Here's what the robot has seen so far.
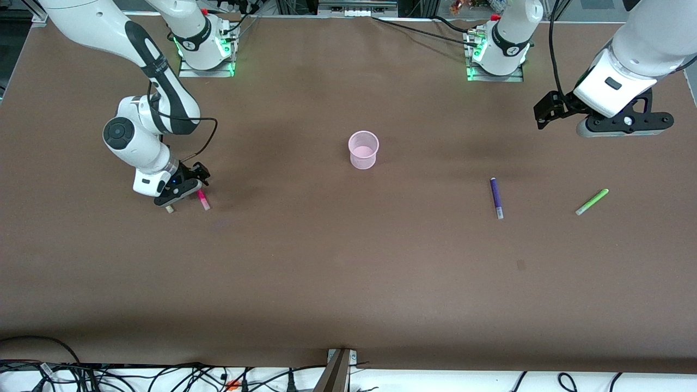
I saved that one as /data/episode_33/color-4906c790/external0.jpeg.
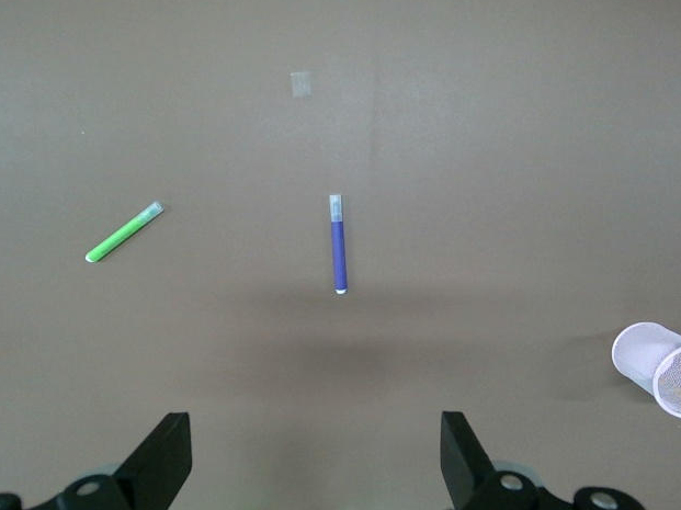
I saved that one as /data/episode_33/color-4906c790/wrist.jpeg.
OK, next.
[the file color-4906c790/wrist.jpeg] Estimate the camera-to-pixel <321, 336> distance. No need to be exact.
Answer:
59 centimeters
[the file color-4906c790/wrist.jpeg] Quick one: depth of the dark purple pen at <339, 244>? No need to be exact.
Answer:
57 centimeters
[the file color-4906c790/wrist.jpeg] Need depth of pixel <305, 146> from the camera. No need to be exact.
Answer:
56 centimeters
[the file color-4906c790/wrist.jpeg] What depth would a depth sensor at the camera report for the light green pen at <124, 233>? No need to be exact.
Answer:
59 centimeters
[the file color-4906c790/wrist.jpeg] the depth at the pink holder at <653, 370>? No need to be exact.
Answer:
48 centimeters
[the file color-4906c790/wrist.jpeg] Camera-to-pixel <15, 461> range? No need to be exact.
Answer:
66 centimeters
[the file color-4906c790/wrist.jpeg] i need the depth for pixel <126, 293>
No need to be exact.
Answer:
61 centimeters
